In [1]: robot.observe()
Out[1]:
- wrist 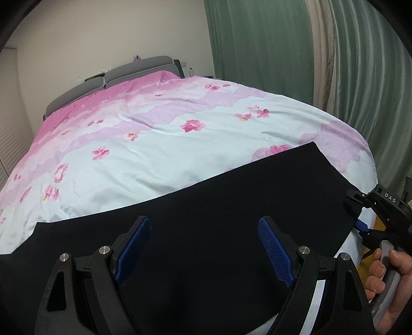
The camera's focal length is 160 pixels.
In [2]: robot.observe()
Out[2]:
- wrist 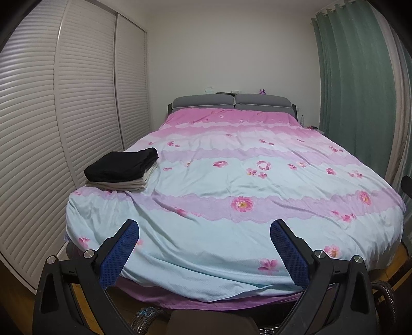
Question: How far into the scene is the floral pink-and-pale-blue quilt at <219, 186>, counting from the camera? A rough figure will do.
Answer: approx. 59 cm

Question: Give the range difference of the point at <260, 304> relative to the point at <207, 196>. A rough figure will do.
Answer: approx. -34 cm

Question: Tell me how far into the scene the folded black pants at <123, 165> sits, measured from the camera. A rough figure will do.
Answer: approx. 61 cm

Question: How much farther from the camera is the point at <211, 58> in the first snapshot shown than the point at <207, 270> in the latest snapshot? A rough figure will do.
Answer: 173 cm

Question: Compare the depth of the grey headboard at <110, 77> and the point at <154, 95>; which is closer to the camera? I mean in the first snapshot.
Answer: the point at <154, 95>

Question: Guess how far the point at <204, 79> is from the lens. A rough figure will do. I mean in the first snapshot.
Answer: approx. 82 cm

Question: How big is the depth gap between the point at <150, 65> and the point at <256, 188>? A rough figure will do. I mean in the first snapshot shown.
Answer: approx. 133 cm

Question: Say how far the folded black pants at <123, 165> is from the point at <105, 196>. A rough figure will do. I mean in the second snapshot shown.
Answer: approx. 15 cm

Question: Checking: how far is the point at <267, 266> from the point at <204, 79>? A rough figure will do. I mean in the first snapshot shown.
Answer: approx. 92 cm

